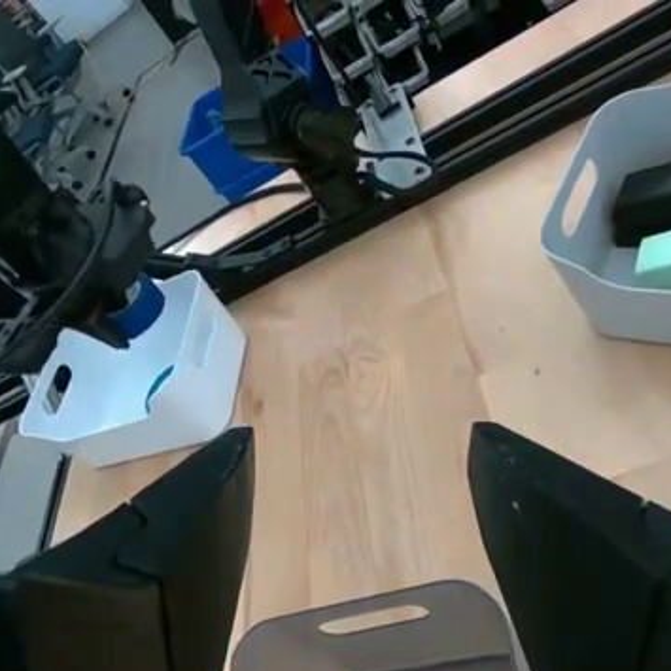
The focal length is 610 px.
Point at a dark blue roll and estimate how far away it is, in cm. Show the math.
Pixel: (140, 312)
Edges: (122, 332), (156, 287)
Size in pixels = √((156 − 122)² + (332 − 287)²) = 56 px
Real size ≈ 4.4 cm
Distance = focal length × real size / size in pixels = 610 × 4.4 / 56 = 47.9 cm
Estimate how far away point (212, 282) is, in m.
0.627
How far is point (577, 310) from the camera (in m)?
0.403
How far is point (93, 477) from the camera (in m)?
0.598
